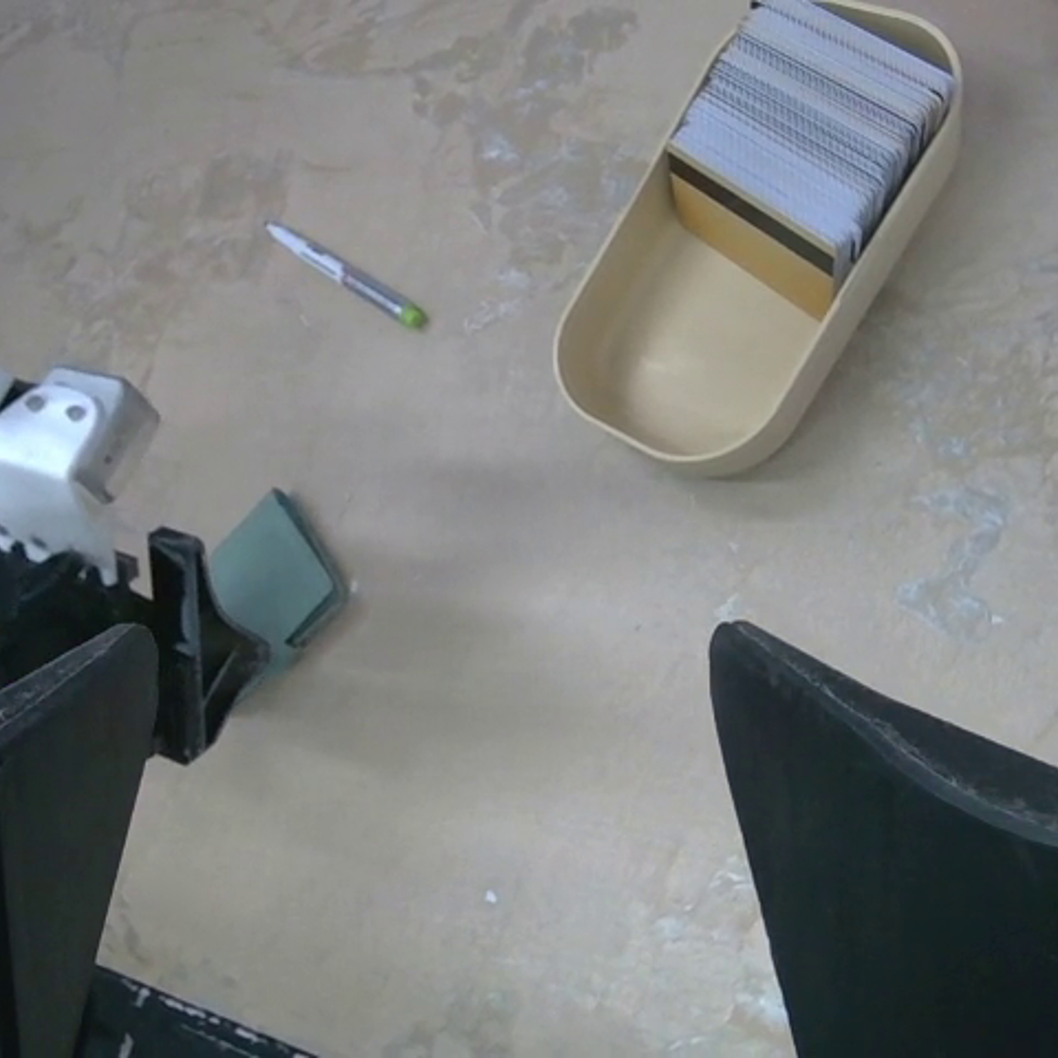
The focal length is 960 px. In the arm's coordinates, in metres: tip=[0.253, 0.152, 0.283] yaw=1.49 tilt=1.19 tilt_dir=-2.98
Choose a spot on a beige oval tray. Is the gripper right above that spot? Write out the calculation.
Beige oval tray: pixel (693, 358)
Going straight down, the gripper lands at: (790, 714)
Offset right in the image ≈ -0.025 m
Offset up in the image ≈ 0.152 m
Image right, in the arm's axes = (cos(yaw), sin(yaw)) = (cos(1.49), sin(1.49)) = (0.081, 0.997)
Image up, in the arm's axes = (-sin(yaw), cos(yaw)) = (-0.997, 0.081)
Move = offset right × image right + offset up × image up = -0.025 × (0.081, 0.997) + 0.152 × (-0.997, 0.081) = (-0.154, -0.013) m
Goal = tip + move = (0.253, 0.152) + (-0.154, -0.013) = (0.099, 0.139) m
Distance to move = √((-0.154)² + (-0.013)²) = 0.155 m
Lined up (within 0.02 m)? 0.155 ≥ 0.02, so no
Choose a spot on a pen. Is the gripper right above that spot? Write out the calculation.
Pen: pixel (309, 252)
Going straight down, the gripper lands at: (790, 714)
Offset right in the image ≈ -0.231 m
Offset up in the image ≈ 0.259 m
Image right, in the arm's axes = (cos(yaw), sin(yaw)) = (cos(1.49), sin(1.49)) = (0.081, 0.997)
Image up, in the arm's axes = (-sin(yaw), cos(yaw)) = (-0.997, 0.081)
Move = offset right × image right + offset up × image up = -0.231 × (0.081, 0.997) + 0.259 × (-0.997, 0.081) = (-0.277, -0.209) m
Goal = tip + move = (0.253, 0.152) + (-0.277, -0.209) = (-0.024, -0.057) m
Distance to move = √((-0.277)² + (-0.209)²) = 0.347 m
Lined up (within 0.02 m)? 0.347 ≥ 0.02, so no
